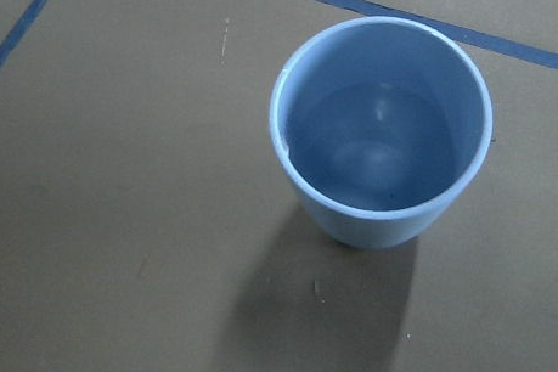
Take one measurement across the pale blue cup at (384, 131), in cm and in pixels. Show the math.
True span ≈ 7.9 cm
Edges: (300, 47), (453, 200)
Span in the image = sqrt((453 - 300)^2 + (200 - 47)^2) = 216 px
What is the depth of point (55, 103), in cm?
32.5
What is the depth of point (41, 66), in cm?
33.7
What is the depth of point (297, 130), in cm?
24.3
